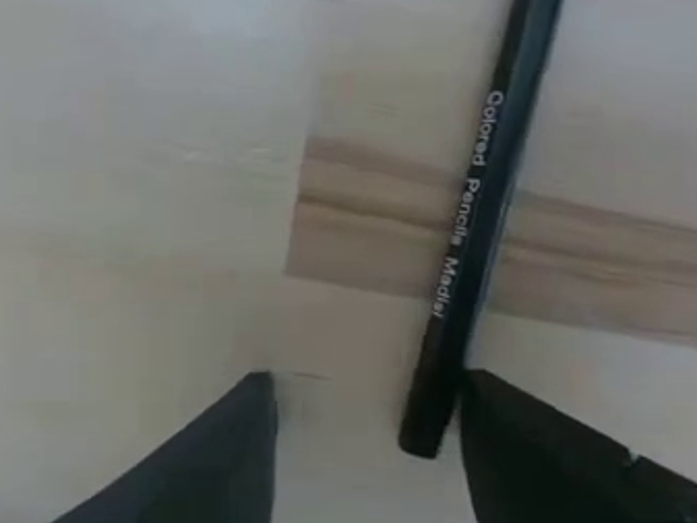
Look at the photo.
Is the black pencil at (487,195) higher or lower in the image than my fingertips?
higher
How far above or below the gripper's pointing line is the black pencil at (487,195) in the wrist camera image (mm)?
30 up
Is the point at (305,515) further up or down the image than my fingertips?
down
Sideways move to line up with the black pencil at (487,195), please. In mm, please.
19 right
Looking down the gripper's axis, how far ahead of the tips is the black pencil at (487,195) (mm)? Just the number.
7
